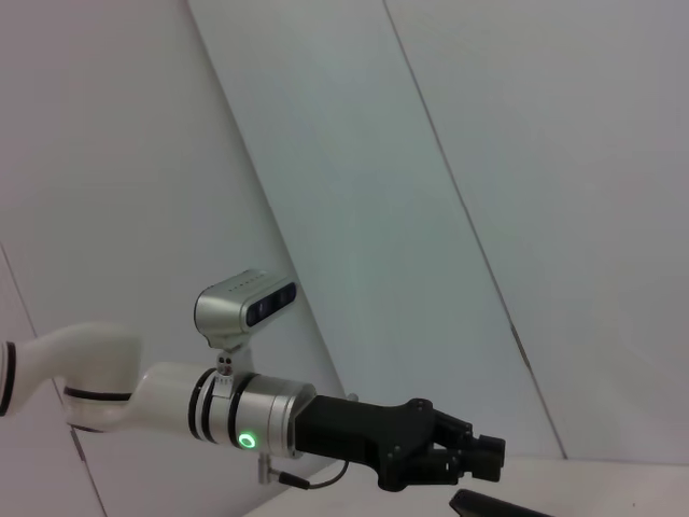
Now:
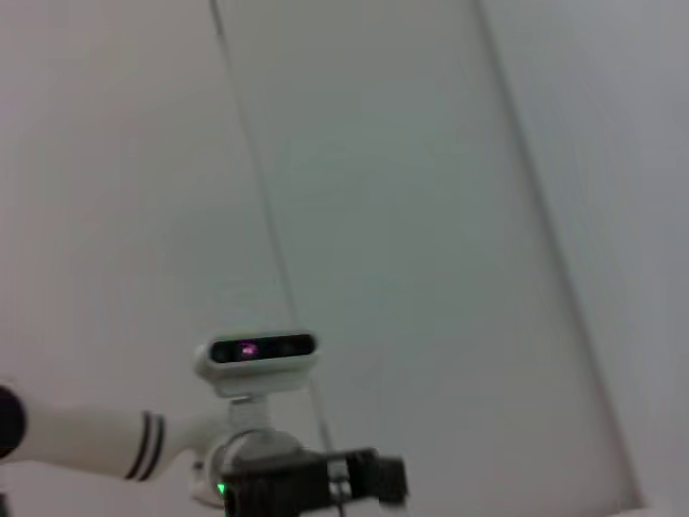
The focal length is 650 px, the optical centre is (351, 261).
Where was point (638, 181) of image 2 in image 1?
[333, 178]
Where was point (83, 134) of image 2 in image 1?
out of view
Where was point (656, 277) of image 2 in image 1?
[353, 253]
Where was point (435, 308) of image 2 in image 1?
[176, 303]
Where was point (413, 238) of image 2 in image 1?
[149, 240]
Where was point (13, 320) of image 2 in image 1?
out of view
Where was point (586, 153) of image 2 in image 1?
[291, 156]
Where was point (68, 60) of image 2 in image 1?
out of view
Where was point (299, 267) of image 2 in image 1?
[32, 279]
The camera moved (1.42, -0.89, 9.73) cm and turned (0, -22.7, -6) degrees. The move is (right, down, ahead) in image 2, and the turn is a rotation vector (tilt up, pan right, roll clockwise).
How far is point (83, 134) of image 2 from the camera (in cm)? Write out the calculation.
In image 1: out of view, so can't triangulate
Estimated depth: about 78.3 cm
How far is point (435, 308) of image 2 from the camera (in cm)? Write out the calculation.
In image 1: (176, 303)
Lens distortion: small
Corrected for the turn = (176, 303) rotated by (0, 22.7, 6) degrees = (434, 297)
Shift in y = 297 - 308 = -11 px
Pixels from centre = 297 - 261 = 36 px
Depth = (focal length * move down - pixels from centre * move ahead) / shift = (650 * (-0.89) - 36 * 9.73) / (-11) = (-578.5 - 350.28) / (-11) = -928.78 / (-11) = 84.4 cm
